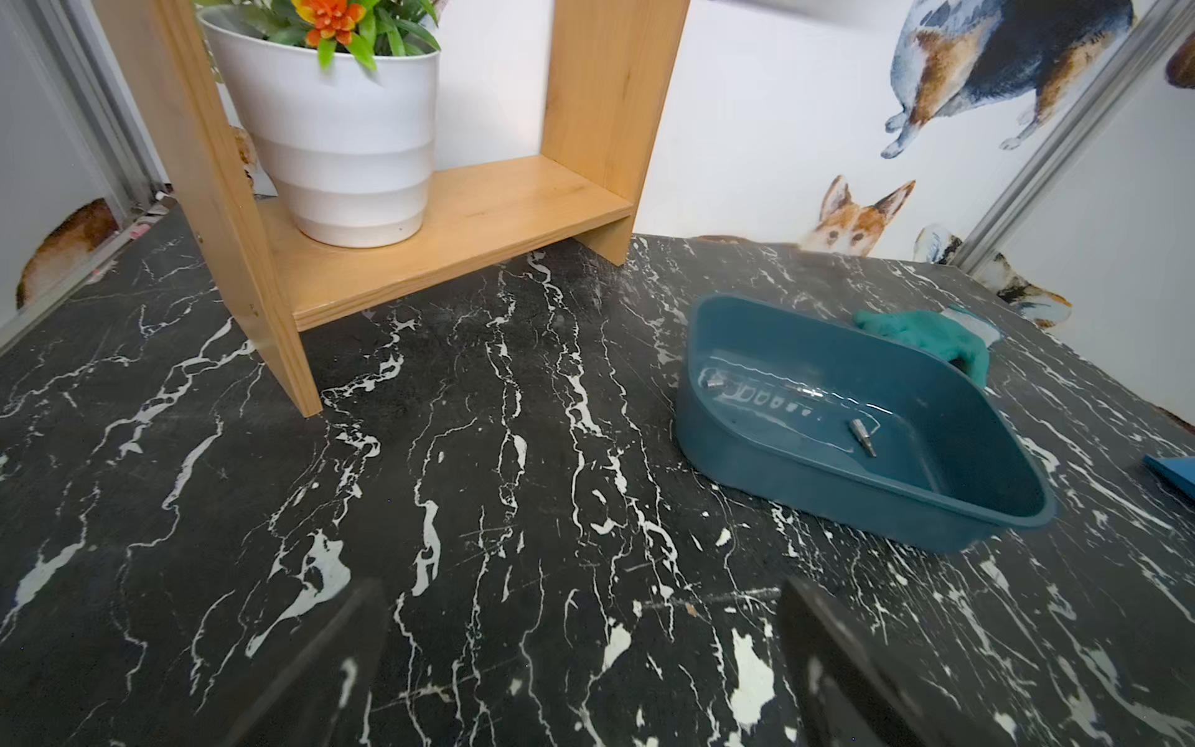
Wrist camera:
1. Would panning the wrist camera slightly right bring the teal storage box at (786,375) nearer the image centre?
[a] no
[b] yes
b
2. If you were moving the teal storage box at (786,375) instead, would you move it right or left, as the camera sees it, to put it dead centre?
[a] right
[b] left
b
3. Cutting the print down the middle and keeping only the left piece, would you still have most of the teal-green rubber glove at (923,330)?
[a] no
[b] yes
a
